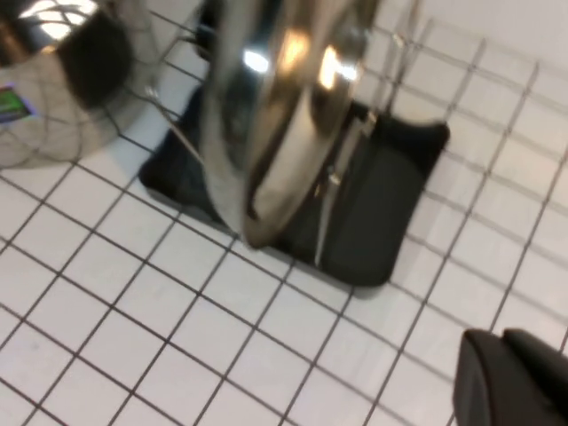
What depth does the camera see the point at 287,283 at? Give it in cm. 40 centimetres.
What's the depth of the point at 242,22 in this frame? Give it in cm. 21 centimetres.
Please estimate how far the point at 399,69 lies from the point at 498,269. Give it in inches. 7 inches.
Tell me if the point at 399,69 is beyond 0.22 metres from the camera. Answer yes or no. Yes.
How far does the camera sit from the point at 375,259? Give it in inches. 16 inches.
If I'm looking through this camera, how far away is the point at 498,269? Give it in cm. 40 centimetres.
